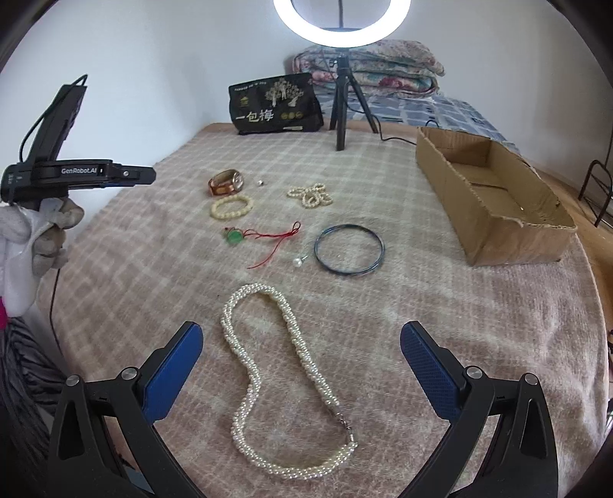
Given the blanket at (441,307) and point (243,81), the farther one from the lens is point (243,81).
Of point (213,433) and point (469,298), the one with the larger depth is point (469,298).
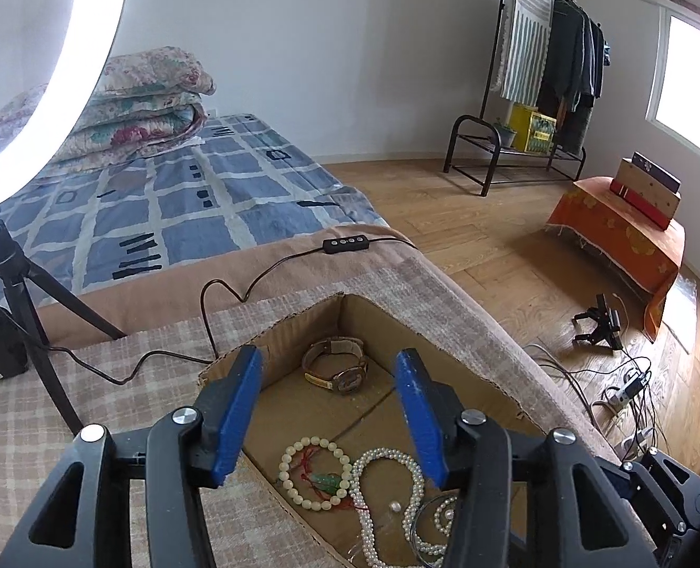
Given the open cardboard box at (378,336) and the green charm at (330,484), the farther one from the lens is the open cardboard box.
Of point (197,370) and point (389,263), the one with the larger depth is point (389,263).
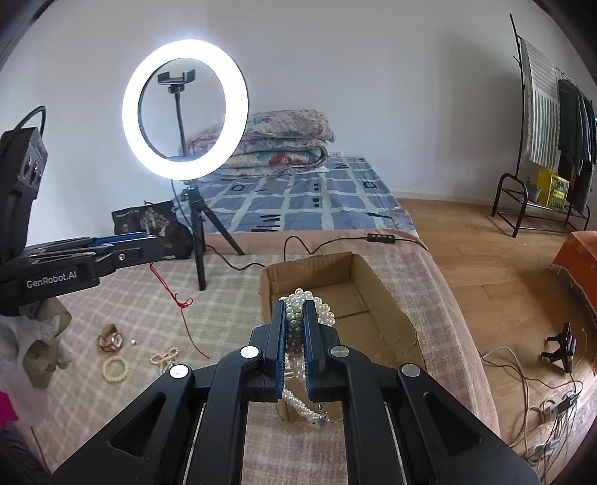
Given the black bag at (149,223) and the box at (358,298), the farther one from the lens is the black bag.
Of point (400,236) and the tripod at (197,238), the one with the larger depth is point (400,236).
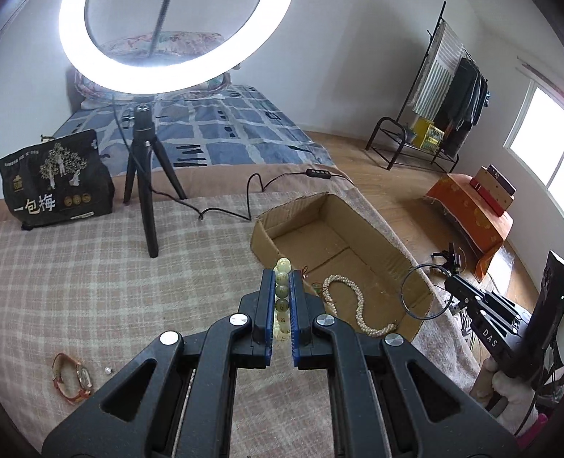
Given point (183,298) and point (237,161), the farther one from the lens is point (237,161).
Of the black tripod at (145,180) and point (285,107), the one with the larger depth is point (285,107).
